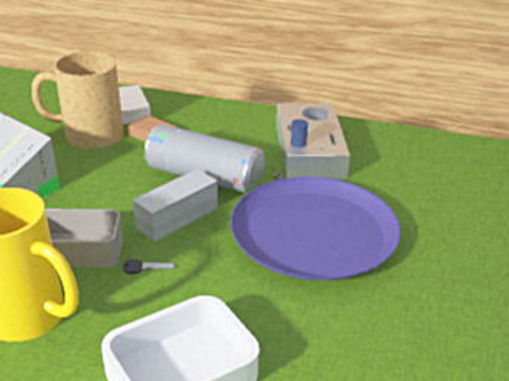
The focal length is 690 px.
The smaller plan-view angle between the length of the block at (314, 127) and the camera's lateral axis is 86°.
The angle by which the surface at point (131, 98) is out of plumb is 90°.
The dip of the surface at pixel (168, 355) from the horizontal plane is 0°.
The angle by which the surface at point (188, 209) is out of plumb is 0°.
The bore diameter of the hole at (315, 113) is 3.7 cm.
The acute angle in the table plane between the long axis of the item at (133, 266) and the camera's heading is 89°.
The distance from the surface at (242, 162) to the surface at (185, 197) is 8.1 cm.
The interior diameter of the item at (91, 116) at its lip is 6.9 cm.
